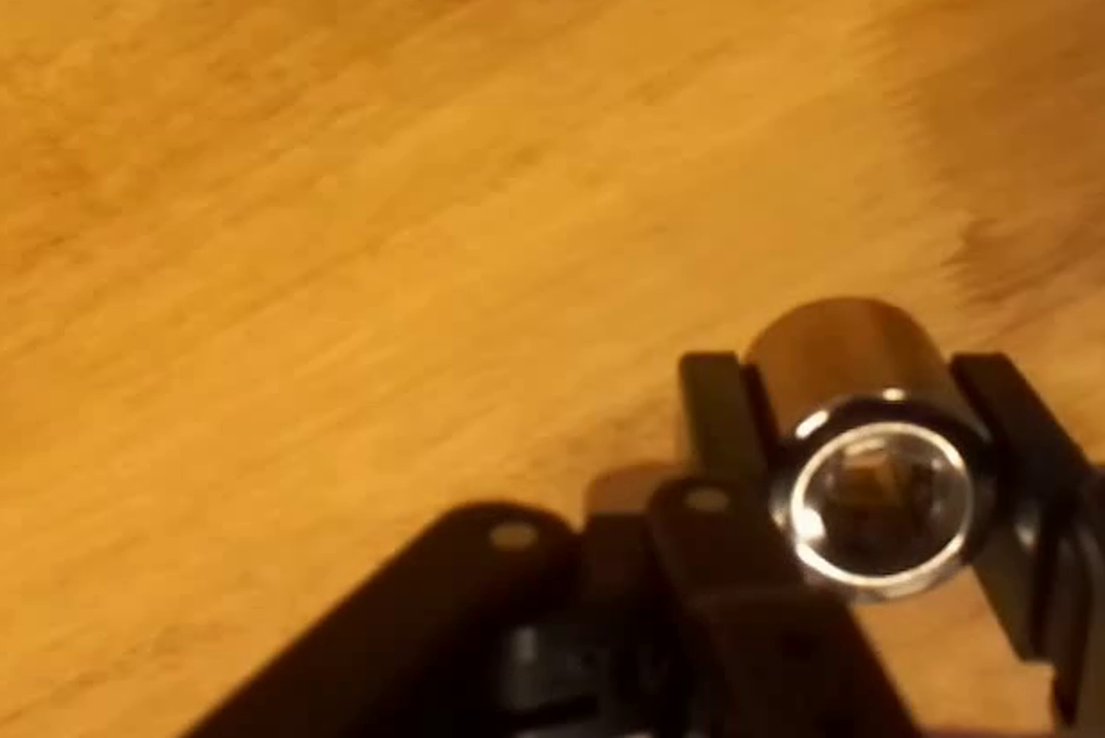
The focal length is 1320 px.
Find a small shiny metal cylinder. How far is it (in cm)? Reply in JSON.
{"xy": [883, 487], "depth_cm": 15.1}
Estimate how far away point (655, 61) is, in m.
0.228
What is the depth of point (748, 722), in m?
0.088
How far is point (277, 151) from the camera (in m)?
0.228
